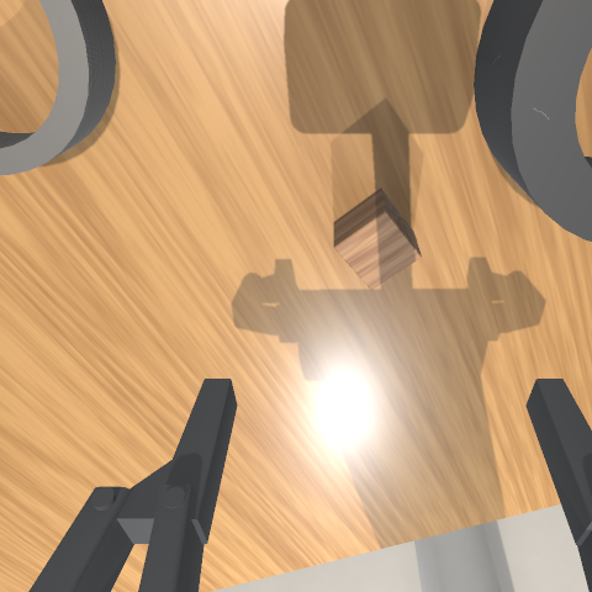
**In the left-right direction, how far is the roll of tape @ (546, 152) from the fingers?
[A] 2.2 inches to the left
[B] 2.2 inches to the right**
[B]

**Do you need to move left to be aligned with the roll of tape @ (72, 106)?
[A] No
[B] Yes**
[B]

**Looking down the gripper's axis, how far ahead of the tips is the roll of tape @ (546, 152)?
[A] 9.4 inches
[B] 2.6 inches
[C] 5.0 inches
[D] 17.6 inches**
[B]

